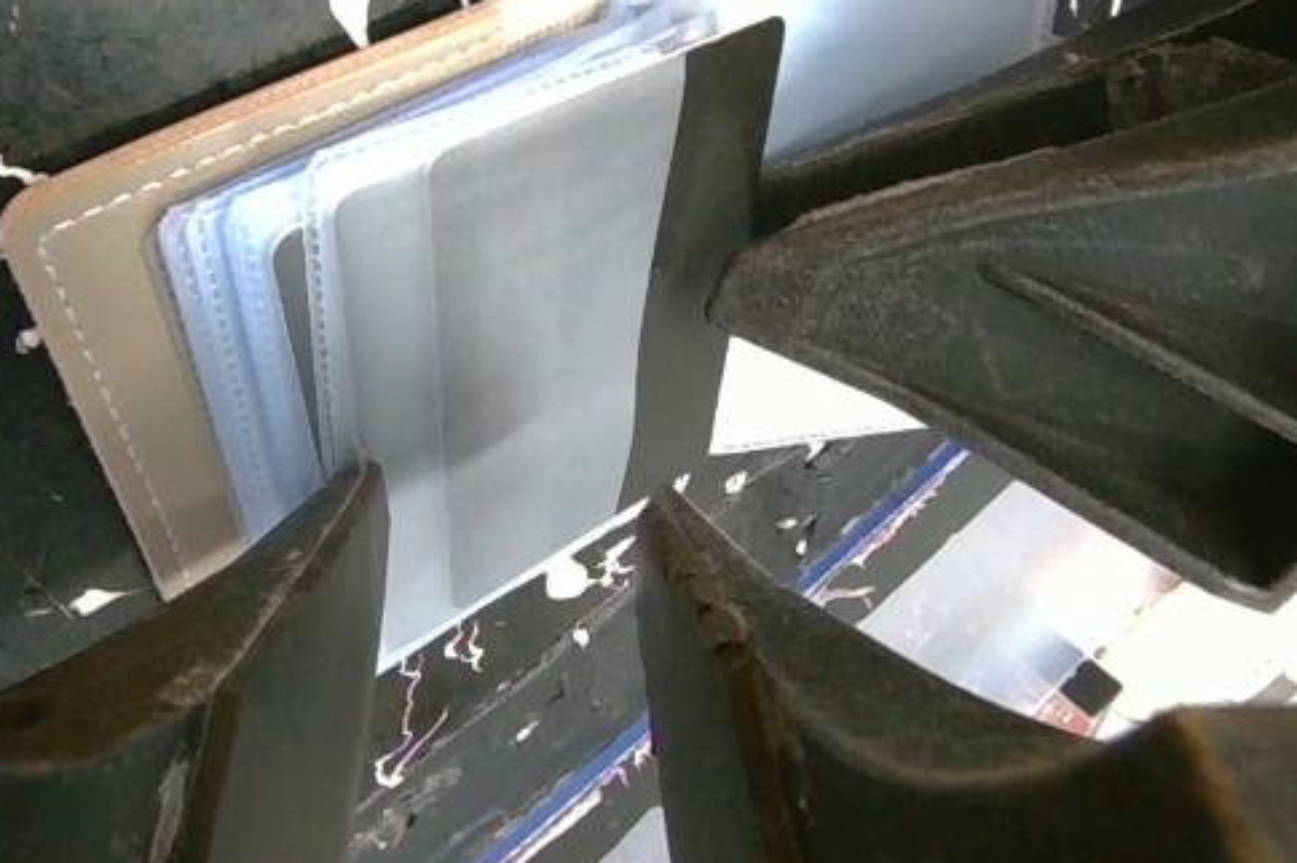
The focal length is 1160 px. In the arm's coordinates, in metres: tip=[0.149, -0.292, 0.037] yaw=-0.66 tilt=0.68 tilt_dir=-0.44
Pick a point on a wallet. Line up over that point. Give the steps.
Wallet: pixel (384, 269)
Spot straight below the gripper: (454, 442)
Error right in the picture ≈ -0.007 m
Error up in the picture ≈ 0.032 m
Picture right, in the arm's axes = (cos(yaw), sin(yaw)) = (cos(-0.66), sin(-0.66)) = (0.790, -0.613)
Picture up, in the arm's axes = (-sin(yaw), cos(yaw)) = (0.613, 0.790)
Move = error right · picture right + error up · picture up = -0.007 · (0.790, -0.613) + 0.032 · (0.613, 0.790) = (0.014, 0.030) m
Goal = tip + move = (0.149, -0.292) + (0.014, 0.030) = (0.163, -0.262) m
Distance to move = √(0.014² + 0.030²) = 0.033 m
Lined up before moving (within 0.02 m)? 0.033 ≥ 0.02, so no
